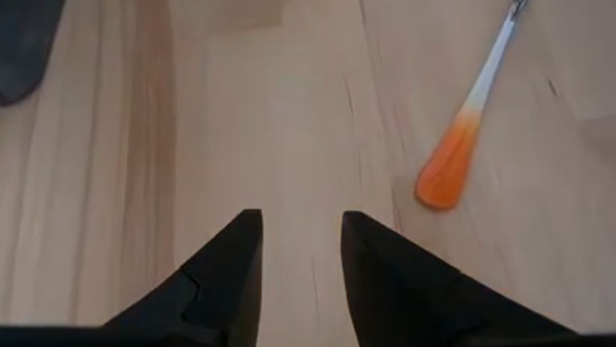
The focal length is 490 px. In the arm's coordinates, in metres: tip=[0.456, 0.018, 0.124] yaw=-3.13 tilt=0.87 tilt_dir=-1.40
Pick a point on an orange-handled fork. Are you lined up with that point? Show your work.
Orange-handled fork: pixel (489, 81)
Spot straight below the gripper: (342, 330)
Error right in the image: about 0.085 m
Error up in the image: about 0.118 m
Image right, in the arm's axes = (cos(yaw), sin(yaw)) = (cos(-3.13), sin(-3.13)) = (-1.000, -0.012)
Image up, in the arm's axes = (-sin(yaw), cos(yaw)) = (0.012, -1.000)
Move = error right * image right + error up * image up = 0.085 * (-1.000, -0.012) + 0.118 * (0.012, -1.000) = (-0.084, -0.119) m
New position = tip + move = (0.456, 0.018) + (-0.084, -0.119) = (0.372, -0.101) m
Length of the move = sqrt((-0.084)^2 + (-0.119)^2) = 0.146 m
Lined up (within 0.02 m)? 0.146 >= 0.02, so no
